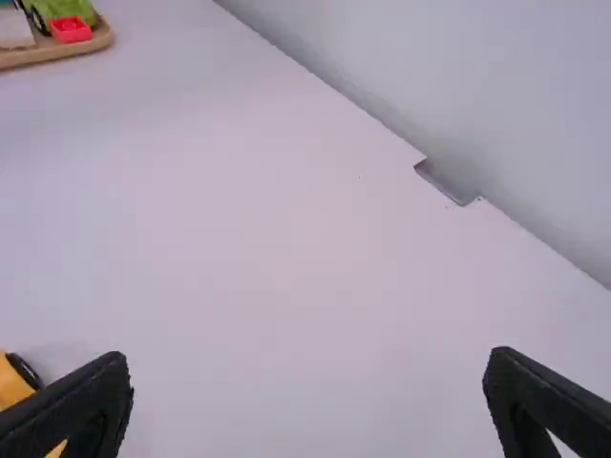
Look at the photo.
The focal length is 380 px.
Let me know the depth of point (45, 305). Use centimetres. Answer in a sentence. The range from the camera to point (45, 305) is 24.0 centimetres.
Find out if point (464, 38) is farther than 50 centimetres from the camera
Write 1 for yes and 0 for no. 0
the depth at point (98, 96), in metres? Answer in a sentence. The camera is separated from point (98, 96) by 0.376 metres.
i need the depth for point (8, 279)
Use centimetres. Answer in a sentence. From where the picture was taken, point (8, 279) is about 24.7 centimetres away.
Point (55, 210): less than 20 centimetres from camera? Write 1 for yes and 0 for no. 0
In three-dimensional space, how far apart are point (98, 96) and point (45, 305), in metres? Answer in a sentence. distance from point (98, 96) to point (45, 305) is roughly 0.234 metres
